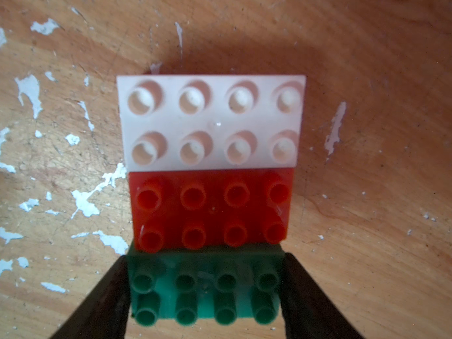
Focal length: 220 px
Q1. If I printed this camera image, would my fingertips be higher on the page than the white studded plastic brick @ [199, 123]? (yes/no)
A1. No.

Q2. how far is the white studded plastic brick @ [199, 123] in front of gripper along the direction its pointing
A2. Approx. 0.8cm.

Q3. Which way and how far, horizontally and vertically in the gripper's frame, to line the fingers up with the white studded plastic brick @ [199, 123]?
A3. Shift 0.4cm to the left and 5.9cm up.

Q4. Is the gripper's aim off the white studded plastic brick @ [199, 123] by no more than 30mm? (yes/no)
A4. No.

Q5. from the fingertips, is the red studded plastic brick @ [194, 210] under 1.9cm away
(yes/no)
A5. No.

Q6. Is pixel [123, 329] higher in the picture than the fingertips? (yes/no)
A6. No.

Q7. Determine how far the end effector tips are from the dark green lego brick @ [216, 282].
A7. Something like 1.1cm.

